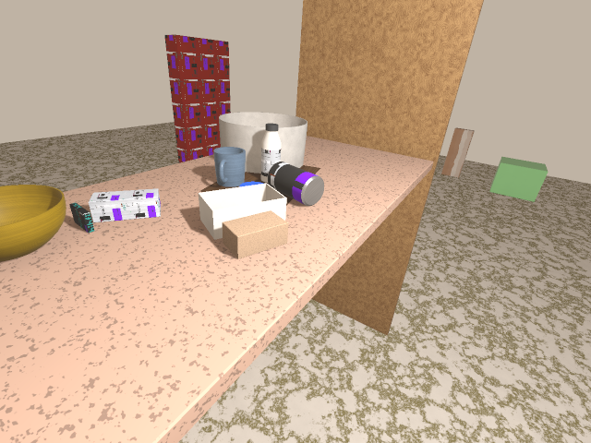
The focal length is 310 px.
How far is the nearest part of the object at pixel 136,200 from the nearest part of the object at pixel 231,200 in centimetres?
7.3
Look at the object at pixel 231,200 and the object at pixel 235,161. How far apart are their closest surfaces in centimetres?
10.9
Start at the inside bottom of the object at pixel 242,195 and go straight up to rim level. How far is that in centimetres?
5.1
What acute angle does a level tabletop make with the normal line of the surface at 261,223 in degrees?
90
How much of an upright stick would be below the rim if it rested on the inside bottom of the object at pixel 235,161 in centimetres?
6.9
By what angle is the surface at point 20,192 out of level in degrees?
84
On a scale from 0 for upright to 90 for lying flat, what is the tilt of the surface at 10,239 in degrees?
13
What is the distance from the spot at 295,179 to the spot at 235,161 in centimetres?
15.6
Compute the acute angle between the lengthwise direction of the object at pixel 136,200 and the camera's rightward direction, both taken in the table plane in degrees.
20
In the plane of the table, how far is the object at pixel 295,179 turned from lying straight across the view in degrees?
49
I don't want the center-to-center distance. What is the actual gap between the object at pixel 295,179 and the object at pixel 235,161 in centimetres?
6.5
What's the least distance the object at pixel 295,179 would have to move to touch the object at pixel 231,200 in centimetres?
5.3
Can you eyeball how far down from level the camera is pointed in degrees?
27
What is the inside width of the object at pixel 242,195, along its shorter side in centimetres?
7.5
